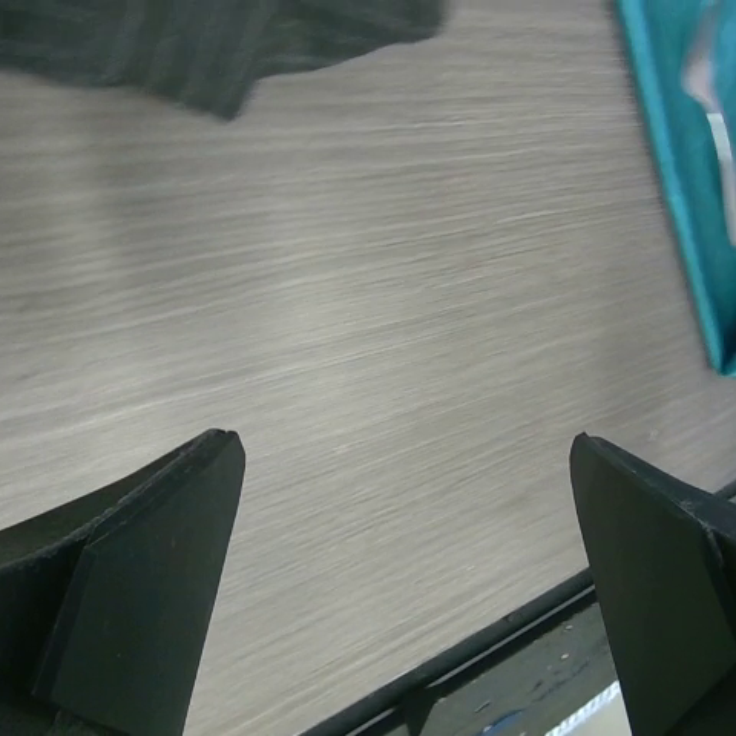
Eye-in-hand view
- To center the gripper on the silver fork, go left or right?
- Right.
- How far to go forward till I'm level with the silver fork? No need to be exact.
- 32 cm.
